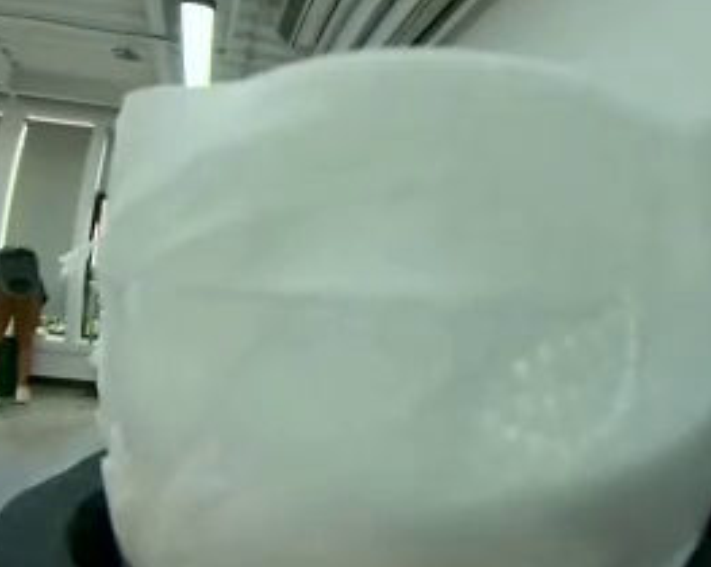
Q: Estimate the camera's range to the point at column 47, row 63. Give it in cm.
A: 307.9cm
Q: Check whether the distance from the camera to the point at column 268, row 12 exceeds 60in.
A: yes
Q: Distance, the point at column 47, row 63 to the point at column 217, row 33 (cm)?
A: 185.3cm
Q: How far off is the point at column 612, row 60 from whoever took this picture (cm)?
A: 108.6cm
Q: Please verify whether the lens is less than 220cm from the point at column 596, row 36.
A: yes
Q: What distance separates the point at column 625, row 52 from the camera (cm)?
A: 103.1cm
